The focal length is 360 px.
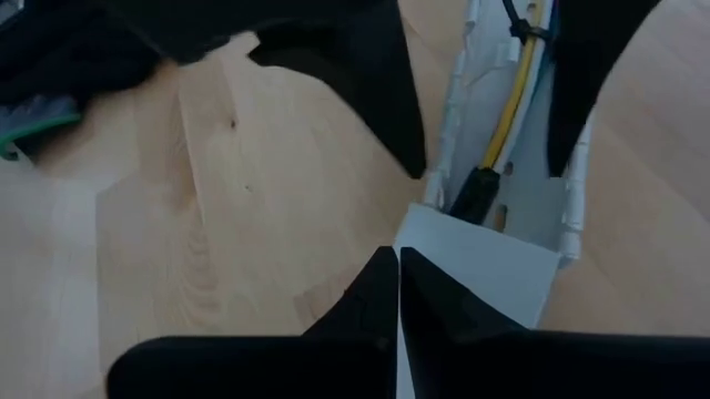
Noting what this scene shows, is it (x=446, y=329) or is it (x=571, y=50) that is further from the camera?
(x=571, y=50)

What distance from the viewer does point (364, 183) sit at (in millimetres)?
200

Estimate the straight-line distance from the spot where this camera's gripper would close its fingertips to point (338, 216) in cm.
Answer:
9.0

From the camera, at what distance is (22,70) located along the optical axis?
0.311 m

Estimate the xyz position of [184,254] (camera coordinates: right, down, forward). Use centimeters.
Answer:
(-10.6, 3.3, 22.1)

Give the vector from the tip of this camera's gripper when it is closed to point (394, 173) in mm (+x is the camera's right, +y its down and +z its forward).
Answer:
(10, -33, 88)

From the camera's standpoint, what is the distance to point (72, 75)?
300mm

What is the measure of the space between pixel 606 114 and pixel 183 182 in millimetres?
252

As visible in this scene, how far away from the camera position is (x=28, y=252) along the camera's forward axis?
27.1 centimetres

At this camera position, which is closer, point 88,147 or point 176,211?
point 176,211

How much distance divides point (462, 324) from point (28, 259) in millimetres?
336

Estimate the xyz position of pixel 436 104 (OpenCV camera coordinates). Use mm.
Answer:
(45, -55, 206)

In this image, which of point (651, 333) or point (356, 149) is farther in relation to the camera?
point (356, 149)

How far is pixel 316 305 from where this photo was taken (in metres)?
0.182

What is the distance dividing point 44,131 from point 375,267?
370 millimetres

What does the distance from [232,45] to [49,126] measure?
6.70 inches

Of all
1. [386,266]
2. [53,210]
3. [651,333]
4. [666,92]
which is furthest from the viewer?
[53,210]

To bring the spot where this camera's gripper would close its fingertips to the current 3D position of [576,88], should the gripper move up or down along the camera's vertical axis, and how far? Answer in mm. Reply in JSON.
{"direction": "up", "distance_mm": 53}

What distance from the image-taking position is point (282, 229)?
0.670ft

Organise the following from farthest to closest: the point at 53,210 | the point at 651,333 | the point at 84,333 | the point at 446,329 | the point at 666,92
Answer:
1. the point at 53,210
2. the point at 84,333
3. the point at 666,92
4. the point at 651,333
5. the point at 446,329

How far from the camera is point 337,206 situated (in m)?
0.199

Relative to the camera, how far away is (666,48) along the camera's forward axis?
17.8cm

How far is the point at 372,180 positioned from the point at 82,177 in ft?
0.792

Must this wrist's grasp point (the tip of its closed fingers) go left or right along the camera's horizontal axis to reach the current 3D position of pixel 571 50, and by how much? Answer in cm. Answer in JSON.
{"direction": "right", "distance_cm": 5.2}

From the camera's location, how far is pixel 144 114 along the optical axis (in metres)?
0.289

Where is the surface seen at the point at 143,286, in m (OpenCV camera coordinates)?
(-0.132, 0.053, 0.222)

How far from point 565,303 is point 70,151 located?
375 mm
